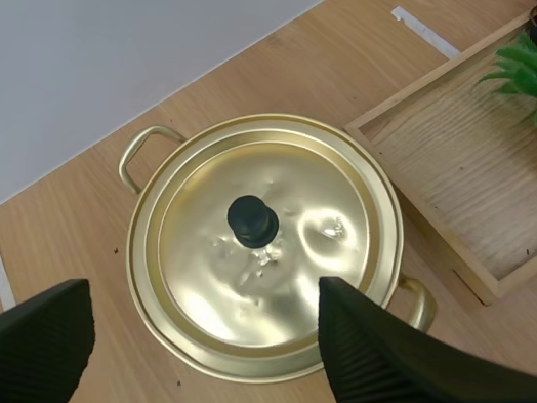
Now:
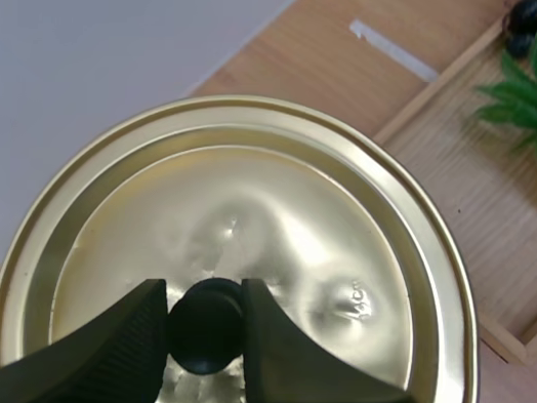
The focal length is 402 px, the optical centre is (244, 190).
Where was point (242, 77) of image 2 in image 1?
[287, 43]
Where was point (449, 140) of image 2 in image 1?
[463, 110]
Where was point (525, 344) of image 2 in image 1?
[499, 280]
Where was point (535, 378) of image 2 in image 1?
[506, 320]
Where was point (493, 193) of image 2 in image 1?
[496, 157]
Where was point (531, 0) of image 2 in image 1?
out of view
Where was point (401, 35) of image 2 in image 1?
[436, 21]
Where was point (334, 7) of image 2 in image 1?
out of view
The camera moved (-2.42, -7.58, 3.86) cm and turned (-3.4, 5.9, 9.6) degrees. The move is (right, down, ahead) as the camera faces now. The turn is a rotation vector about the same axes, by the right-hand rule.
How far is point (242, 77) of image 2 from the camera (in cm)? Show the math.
Same point in image 1: (287, 43)
Lens distortion: small
Corrected for the turn = (287, 43) rotated by (3.4, -5.9, -9.6) degrees = (219, 14)
Parallax in y = 14 - 77 = -63 px
Pixels from centre = 14 - 190 = -176 px
Depth = (focal length · move down - pixels from centre · move ahead) / parallax = (402 · (-7.58) - (-176) · 3.86) / (-63) = (-3047.16 - (-679.36)) / (-63) = -2367.8 / (-63) = 37.6 cm
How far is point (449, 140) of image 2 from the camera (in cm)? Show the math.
Same point in image 1: (463, 110)
Lens distortion: small
Corrected for the turn = (463, 110) rotated by (3.4, -5.9, -9.6) degrees = (398, 58)
Parallax in y = 58 - 140 = -82 px
Pixels from centre = 58 - 190 = -132 px
Depth = (focal length · move down - pixels from centre · move ahead) / parallax = (402 · (-7.58) - (-132) · 3.86) / (-82) = (-3047.16 - (-509.52)) / (-82) = -2537.64 / (-82) = 30.9 cm
